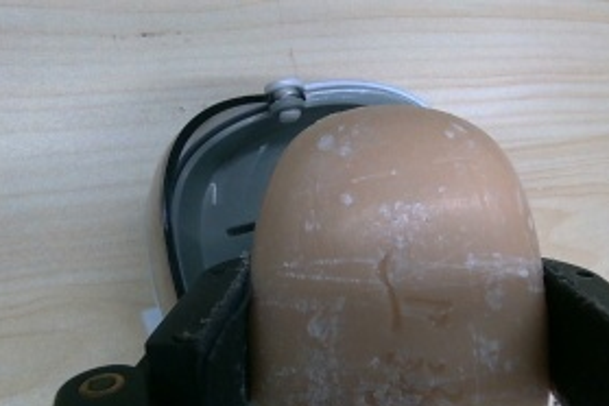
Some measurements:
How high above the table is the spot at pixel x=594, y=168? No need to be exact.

Approx. 0 centimeters.

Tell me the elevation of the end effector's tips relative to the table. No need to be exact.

Approx. 6 centimeters.

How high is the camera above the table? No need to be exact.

Approx. 17 centimeters.

